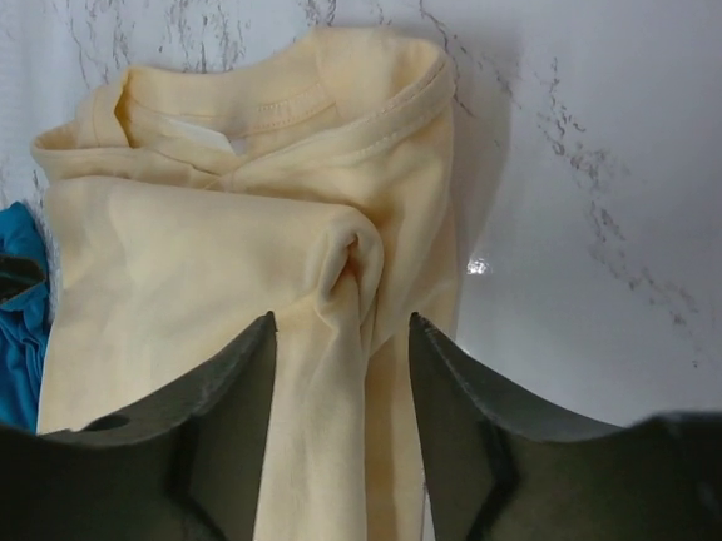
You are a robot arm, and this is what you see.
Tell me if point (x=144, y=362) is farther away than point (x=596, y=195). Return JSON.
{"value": true}
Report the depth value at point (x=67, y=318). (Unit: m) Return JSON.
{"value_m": 0.279}
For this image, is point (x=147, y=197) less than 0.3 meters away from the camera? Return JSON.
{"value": true}
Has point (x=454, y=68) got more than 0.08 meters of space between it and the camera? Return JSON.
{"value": true}
